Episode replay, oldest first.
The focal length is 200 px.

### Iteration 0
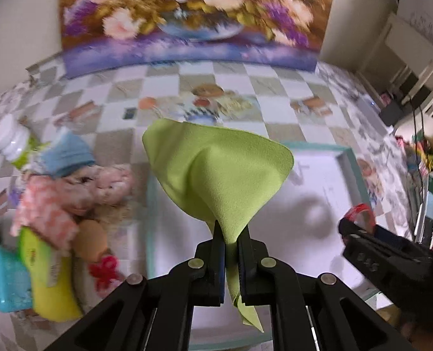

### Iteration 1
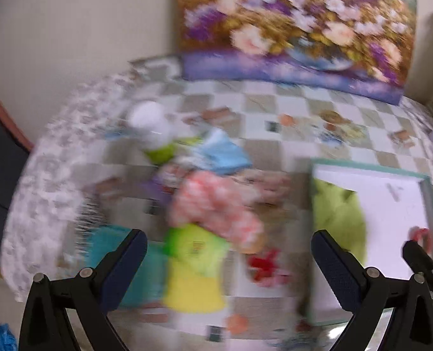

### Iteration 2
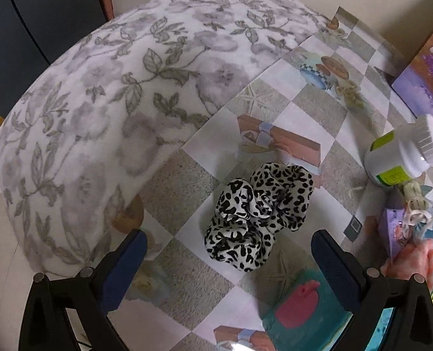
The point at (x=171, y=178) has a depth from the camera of seventeen centimetres.
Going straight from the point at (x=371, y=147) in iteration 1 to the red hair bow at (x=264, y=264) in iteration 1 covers thirty-one centimetres.
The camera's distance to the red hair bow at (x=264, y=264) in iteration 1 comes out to twenty-three centimetres.
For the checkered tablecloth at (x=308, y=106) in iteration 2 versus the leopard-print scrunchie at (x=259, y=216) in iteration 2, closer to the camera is the leopard-print scrunchie.
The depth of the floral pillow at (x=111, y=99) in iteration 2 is nineteen centimetres.
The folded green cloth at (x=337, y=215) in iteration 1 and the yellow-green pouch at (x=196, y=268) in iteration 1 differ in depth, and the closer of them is the yellow-green pouch.
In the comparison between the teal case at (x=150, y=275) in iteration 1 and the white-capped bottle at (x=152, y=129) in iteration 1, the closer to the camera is the teal case.
